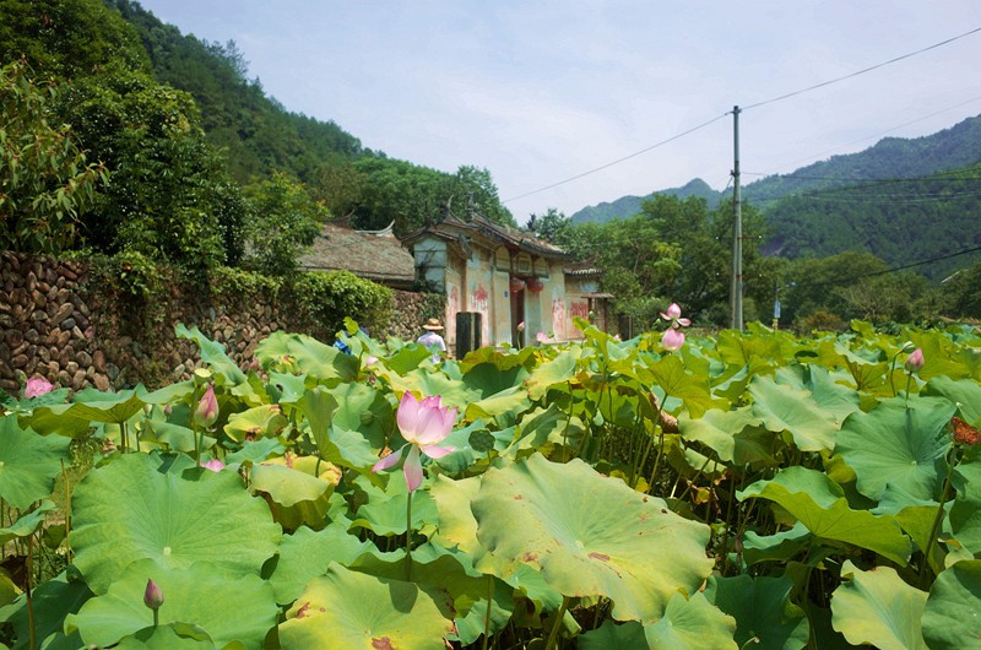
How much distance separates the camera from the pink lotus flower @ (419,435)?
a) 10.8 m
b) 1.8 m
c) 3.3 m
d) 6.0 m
b)
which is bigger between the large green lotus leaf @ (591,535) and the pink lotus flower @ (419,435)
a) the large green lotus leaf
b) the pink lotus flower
a)
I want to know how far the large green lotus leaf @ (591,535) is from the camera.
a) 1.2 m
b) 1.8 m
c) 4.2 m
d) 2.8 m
b)
